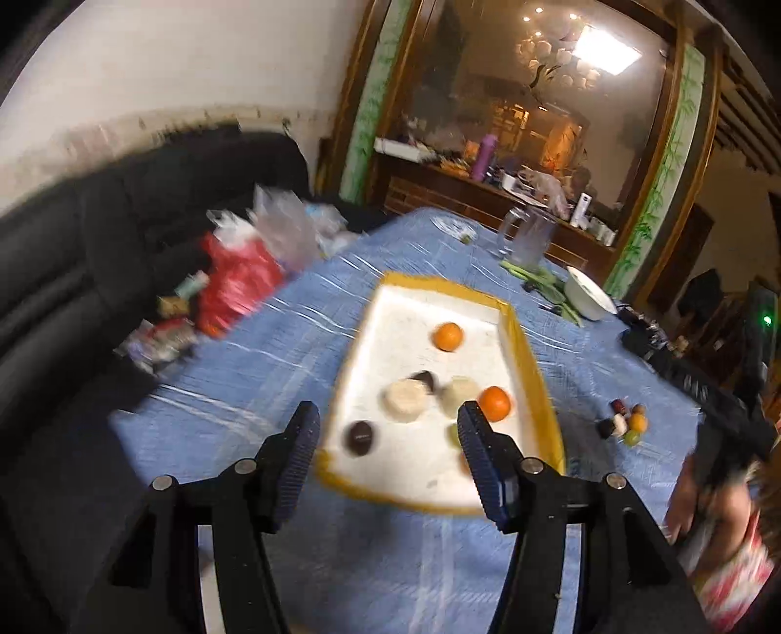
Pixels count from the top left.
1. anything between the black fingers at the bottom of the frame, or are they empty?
The fingers are open and not holding anything.
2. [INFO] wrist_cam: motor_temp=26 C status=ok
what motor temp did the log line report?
26 C
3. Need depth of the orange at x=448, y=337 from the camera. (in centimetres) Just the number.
33.6
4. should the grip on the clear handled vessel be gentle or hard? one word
Gentle
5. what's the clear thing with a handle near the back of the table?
a pitcher
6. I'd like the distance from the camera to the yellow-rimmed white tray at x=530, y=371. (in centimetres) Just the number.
30.2
